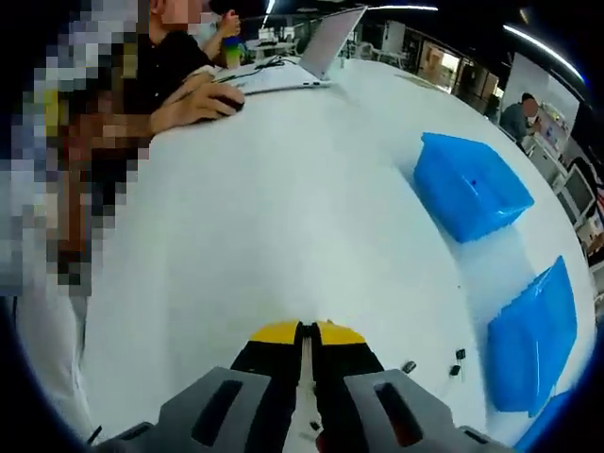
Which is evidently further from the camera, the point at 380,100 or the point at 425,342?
the point at 380,100

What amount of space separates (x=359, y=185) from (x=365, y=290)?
4.40 inches

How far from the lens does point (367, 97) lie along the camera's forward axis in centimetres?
38.6

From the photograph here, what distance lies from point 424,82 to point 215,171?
1129 mm

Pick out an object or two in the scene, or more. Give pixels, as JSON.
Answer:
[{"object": "open laptop", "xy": [326, 43]}]

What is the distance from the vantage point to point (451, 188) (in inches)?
6.25

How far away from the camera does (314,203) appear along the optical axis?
0.613 feet

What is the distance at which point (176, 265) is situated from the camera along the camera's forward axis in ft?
0.482

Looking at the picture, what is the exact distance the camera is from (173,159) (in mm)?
238

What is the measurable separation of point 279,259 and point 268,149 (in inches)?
6.06

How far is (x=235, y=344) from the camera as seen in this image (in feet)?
0.376

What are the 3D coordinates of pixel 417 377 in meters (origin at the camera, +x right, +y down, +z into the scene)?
(0.081, 0.108, 0.097)

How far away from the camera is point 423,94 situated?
0.504 metres

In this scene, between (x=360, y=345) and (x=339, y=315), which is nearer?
(x=360, y=345)

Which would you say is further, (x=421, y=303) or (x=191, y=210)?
(x=191, y=210)

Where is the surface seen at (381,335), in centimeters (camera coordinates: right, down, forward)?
(5.3, 7.6, 11.9)

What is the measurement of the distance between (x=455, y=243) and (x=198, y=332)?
0.243 m

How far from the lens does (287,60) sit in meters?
0.639
